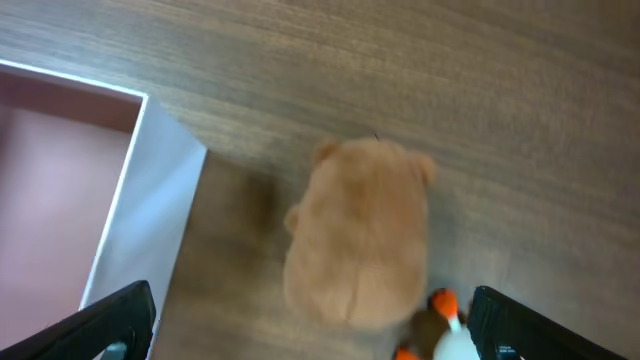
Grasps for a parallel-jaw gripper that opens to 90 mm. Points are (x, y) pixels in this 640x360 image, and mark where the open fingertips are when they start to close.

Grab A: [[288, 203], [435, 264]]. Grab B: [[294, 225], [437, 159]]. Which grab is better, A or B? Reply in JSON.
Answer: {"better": "A", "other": "slips"}

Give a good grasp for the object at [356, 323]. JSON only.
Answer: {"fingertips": [[278, 213], [438, 250]]}

